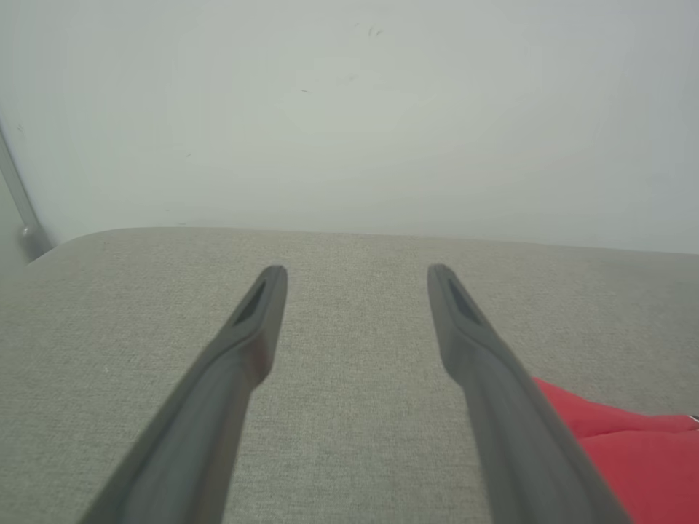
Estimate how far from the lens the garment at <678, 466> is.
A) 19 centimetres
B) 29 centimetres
A)
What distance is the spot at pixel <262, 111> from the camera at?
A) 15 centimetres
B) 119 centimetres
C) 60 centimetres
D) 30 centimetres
C)
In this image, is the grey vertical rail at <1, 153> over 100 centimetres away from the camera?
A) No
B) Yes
A)
